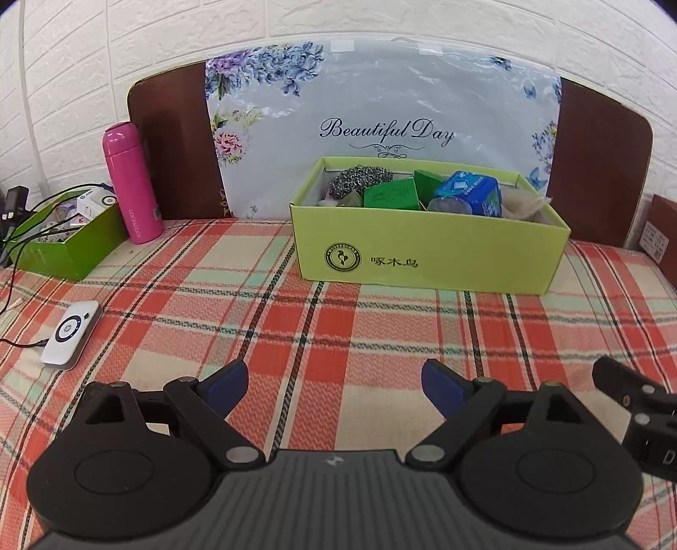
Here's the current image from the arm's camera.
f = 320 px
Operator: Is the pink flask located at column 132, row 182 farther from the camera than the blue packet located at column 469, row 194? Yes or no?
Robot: Yes.
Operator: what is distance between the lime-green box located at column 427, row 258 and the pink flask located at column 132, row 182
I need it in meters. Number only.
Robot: 0.426
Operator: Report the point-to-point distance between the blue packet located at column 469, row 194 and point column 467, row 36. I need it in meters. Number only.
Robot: 0.230
